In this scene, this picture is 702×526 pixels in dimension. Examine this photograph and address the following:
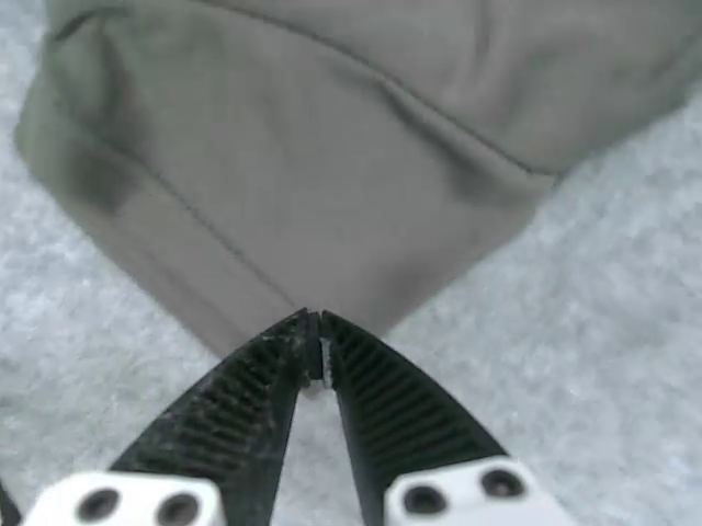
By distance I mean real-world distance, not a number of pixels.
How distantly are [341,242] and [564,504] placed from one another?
0.153m

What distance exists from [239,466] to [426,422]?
34mm

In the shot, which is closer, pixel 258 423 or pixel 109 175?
pixel 258 423

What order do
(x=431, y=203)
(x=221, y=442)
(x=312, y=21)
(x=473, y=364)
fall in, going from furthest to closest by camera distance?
(x=473, y=364) → (x=431, y=203) → (x=312, y=21) → (x=221, y=442)

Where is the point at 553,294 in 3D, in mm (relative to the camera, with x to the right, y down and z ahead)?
(68, 13, 164)

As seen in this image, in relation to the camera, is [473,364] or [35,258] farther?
[473,364]

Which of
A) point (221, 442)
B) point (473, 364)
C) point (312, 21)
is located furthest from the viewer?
point (473, 364)

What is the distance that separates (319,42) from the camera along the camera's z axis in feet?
0.410

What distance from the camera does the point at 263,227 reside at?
0.143 m

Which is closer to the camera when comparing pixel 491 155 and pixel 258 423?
pixel 258 423

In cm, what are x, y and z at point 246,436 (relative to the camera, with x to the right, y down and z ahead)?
(-1.8, 3.2, 8.9)

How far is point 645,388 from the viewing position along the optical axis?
185 millimetres

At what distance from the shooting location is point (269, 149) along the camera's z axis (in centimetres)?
13.4

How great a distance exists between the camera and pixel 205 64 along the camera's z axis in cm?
12.4

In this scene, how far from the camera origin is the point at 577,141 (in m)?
0.143

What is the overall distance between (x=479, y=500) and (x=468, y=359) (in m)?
0.100

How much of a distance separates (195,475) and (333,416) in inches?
3.85

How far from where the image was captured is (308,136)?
5.28 inches

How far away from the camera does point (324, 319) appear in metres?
0.130

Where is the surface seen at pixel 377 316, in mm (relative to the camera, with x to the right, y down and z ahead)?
(10, 19, 159)

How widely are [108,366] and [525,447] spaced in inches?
5.97

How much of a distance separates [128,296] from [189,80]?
6.5 cm

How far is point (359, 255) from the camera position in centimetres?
15.0
